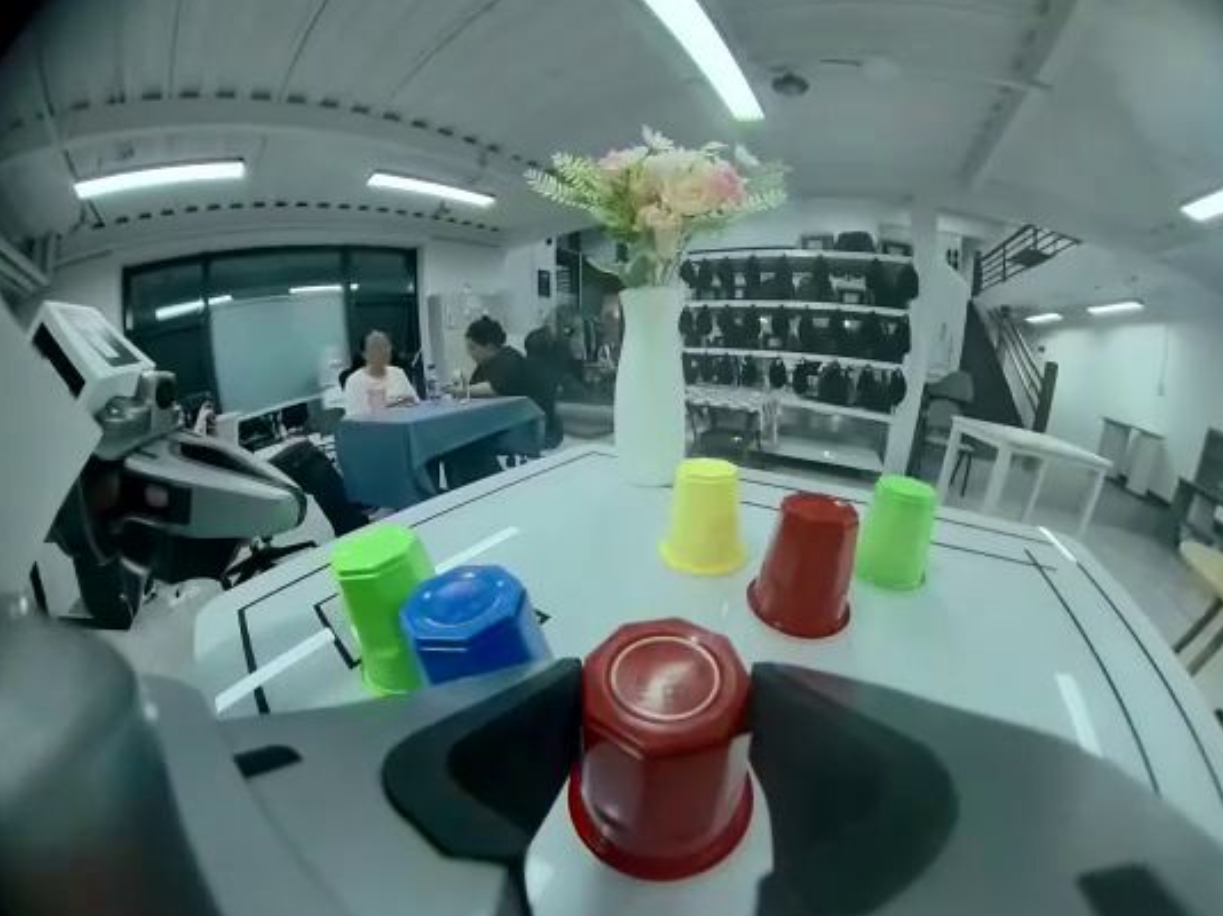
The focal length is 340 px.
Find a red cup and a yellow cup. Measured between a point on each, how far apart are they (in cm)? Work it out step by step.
Red cup: pixel (800, 589), depth ~ 19.8 cm
Yellow cup: pixel (704, 541), depth ~ 26.2 cm
Gap in the image plane ~ 5.7 cm
Depth gap = 26.2 - 19.8 = 6.4 cm
Total distance = sqrt(gap in the image plane**2 + depth gap**2) = sqrt(5.7**2 + 6.4**2) = 8.6 cm
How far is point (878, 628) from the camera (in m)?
0.205
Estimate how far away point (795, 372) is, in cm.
275.0
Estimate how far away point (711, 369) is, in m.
3.074
